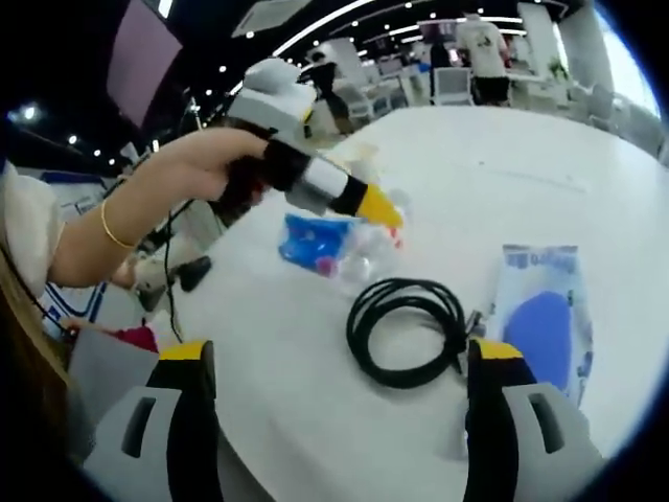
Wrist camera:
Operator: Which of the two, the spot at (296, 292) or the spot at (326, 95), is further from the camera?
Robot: The spot at (326, 95)
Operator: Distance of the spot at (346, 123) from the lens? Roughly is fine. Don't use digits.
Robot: Three hundred twenty-one centimetres
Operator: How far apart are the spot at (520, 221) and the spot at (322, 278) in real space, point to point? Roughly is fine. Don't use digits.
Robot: Twenty-eight centimetres
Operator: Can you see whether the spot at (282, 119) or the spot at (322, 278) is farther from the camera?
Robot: The spot at (322, 278)
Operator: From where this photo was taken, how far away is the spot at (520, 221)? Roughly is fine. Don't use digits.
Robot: Twenty-two centimetres
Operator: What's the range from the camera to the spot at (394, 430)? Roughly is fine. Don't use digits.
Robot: Thirteen centimetres
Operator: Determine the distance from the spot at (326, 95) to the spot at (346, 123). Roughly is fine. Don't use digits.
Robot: Fifty-nine centimetres
